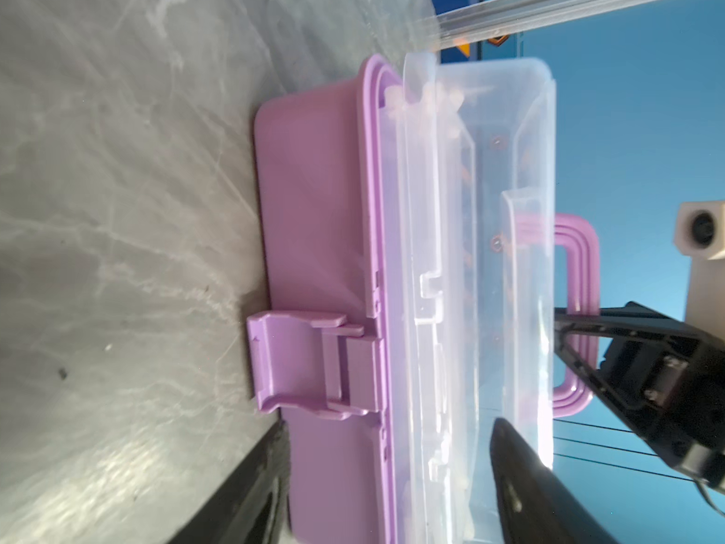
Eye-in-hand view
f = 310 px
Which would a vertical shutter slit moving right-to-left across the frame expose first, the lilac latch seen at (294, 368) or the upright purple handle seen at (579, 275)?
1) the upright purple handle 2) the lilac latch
1)

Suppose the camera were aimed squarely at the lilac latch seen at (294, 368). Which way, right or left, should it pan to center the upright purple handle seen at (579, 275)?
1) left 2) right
2)

